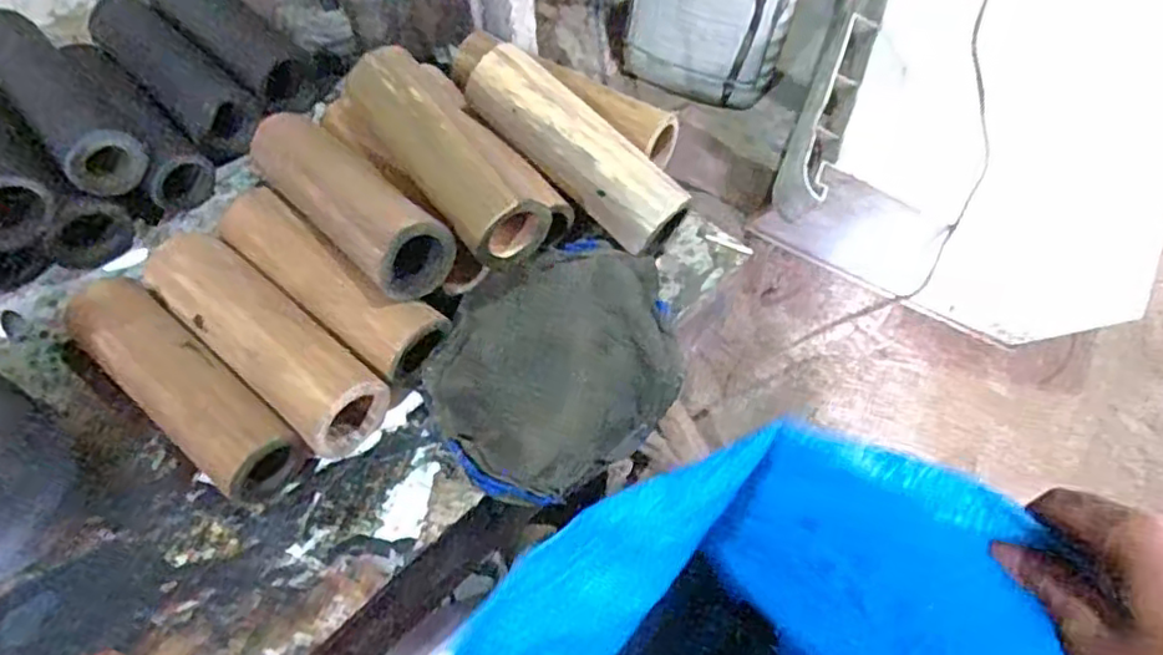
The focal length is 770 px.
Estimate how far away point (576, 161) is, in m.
0.508
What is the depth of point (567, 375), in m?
0.470
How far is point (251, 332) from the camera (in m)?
0.460
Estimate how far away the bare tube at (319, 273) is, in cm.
50.2
